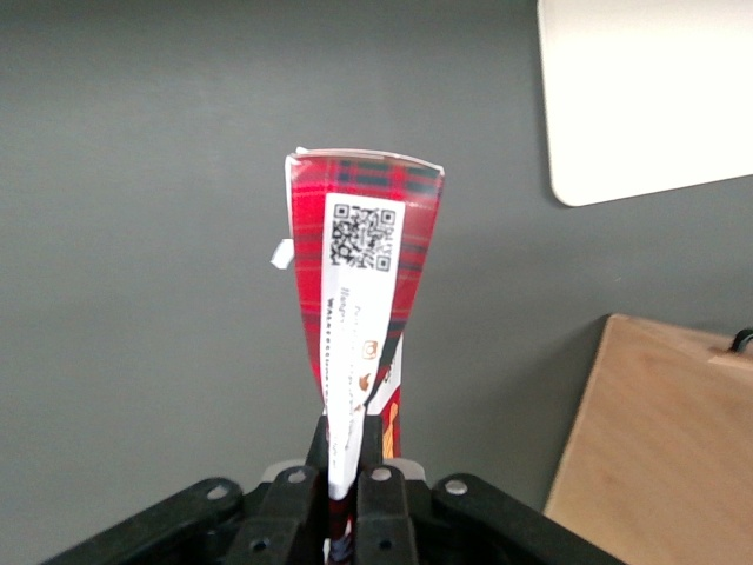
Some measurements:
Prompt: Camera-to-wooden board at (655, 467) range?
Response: I'd say 48.0cm.

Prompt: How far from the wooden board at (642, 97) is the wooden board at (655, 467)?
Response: Just about 43.3cm.

